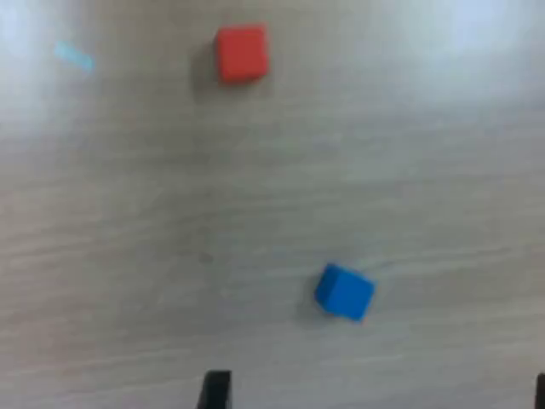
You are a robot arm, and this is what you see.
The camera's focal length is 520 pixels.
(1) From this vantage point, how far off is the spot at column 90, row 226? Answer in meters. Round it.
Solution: 0.31 m
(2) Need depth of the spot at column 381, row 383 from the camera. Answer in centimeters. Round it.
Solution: 36 cm
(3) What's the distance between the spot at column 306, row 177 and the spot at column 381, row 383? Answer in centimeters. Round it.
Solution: 15 cm
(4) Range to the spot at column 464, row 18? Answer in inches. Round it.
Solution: 13 in
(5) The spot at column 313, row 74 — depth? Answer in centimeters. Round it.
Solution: 32 cm
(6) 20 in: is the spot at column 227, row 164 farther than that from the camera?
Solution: No
